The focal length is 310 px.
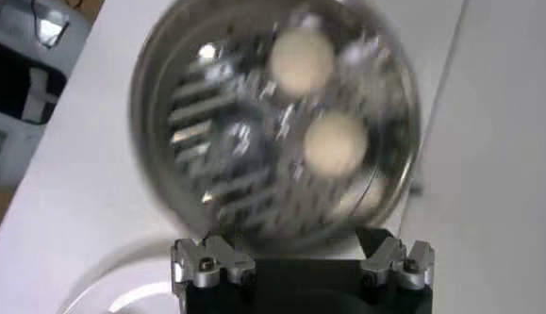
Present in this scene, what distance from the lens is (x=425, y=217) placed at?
0.54 m

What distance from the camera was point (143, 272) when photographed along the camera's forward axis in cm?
45.5

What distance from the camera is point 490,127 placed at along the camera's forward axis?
20.45 inches

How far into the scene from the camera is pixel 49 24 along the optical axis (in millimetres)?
959

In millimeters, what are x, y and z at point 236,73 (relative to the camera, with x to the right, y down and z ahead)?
(-44, -101, 374)

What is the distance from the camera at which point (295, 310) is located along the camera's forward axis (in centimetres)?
12.7

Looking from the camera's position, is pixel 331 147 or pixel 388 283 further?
pixel 331 147

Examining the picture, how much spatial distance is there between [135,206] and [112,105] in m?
0.16

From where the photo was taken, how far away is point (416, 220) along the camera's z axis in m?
0.54

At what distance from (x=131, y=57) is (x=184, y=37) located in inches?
7.32

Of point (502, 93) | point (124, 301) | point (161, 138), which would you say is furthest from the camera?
point (502, 93)

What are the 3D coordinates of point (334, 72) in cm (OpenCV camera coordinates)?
(7.5, -10.3, 37.3)

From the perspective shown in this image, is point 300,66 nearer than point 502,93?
Yes

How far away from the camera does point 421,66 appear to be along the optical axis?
0.58 meters

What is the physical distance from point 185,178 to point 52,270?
0.27m

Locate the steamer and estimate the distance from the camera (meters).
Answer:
(195, 123), 0.363 meters

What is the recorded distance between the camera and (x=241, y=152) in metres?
0.37

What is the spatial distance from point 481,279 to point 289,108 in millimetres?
446
